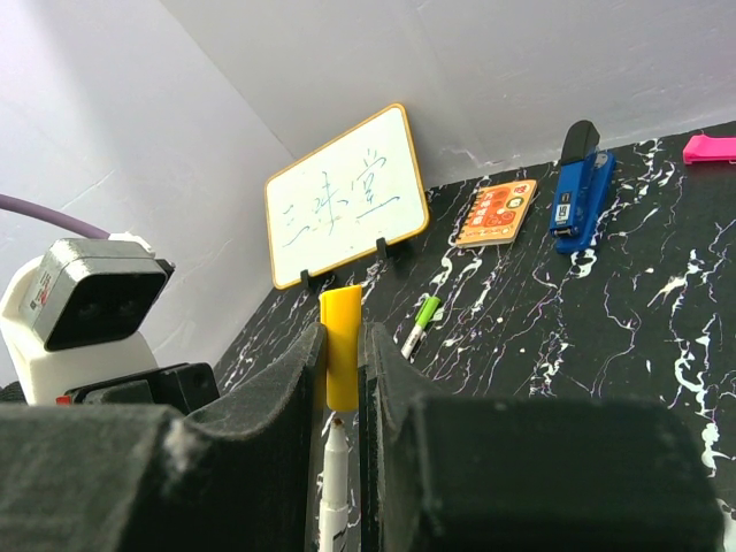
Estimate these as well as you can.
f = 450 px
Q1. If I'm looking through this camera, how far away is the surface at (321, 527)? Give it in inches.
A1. 6.1 in.

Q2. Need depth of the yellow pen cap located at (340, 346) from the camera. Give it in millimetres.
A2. 145 mm.

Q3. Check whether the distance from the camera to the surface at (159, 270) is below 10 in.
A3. Yep.

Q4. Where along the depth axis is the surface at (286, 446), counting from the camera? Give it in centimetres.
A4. 6.5 cm.

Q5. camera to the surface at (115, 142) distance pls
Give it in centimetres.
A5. 69.9 cm.

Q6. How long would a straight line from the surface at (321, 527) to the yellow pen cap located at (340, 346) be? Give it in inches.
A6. 2.5 in.

